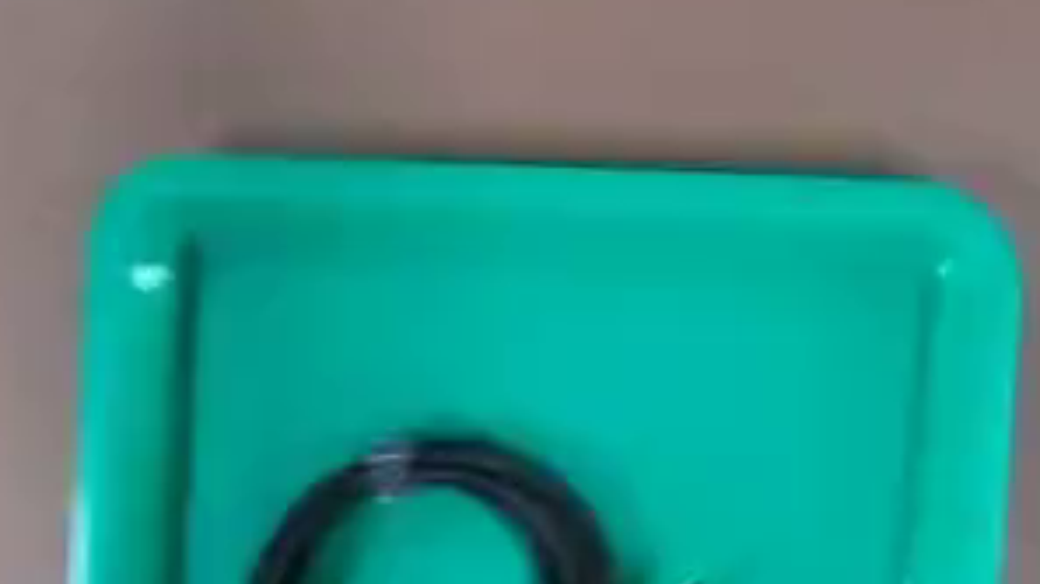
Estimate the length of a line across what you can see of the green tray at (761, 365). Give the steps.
Actual span ≈ 33.6 cm
Edges: (73, 514), (1000, 568)
Span in pixels = √((1000 - 73)² + (568 - 514)²) = 929 px
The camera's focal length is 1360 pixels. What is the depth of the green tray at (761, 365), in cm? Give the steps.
Distance from the camera = focal length · actual span / span in pixels = 1360 · 33.6 / 929 = 49.2 cm
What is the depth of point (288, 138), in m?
0.523
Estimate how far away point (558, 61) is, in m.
0.499
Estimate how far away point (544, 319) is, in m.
0.504
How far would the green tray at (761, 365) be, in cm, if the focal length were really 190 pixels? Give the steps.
Distance from the camera = focal length · actual span / span in pixels = 190 · 33.6 / 929 = 6.9 cm
